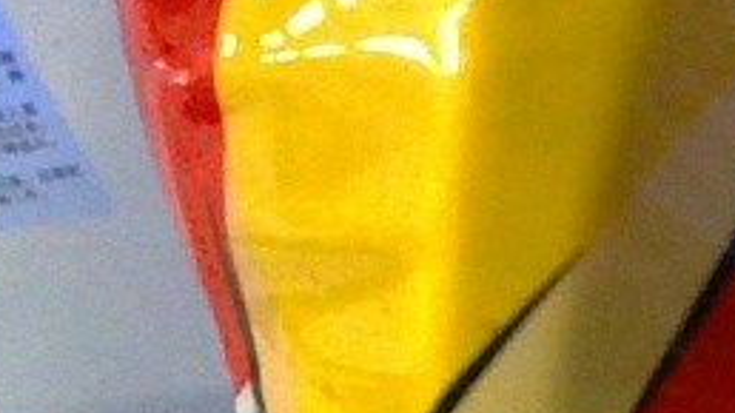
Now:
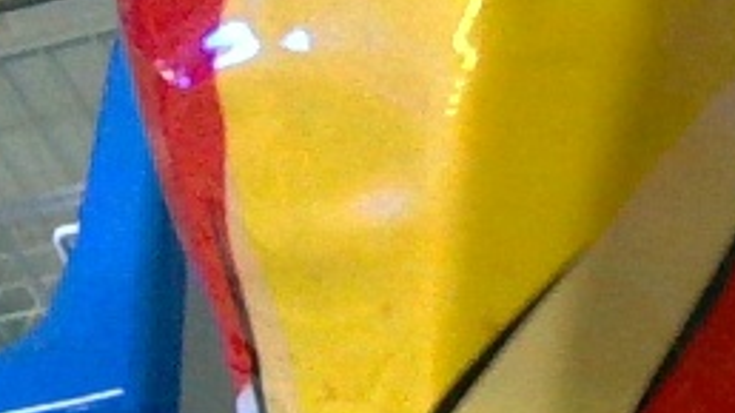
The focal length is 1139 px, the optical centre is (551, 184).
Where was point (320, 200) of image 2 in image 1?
moved
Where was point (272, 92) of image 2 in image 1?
moved
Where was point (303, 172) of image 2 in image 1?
moved
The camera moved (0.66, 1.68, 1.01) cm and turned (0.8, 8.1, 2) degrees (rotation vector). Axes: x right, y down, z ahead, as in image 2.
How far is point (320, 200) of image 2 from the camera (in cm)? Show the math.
Same point in image 1: it moved, so can't triangulate
Estimated depth ~ 6.1 cm
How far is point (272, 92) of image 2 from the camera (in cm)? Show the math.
Same point in image 1: it moved, so can't triangulate
Estimated depth ~ 6.2 cm
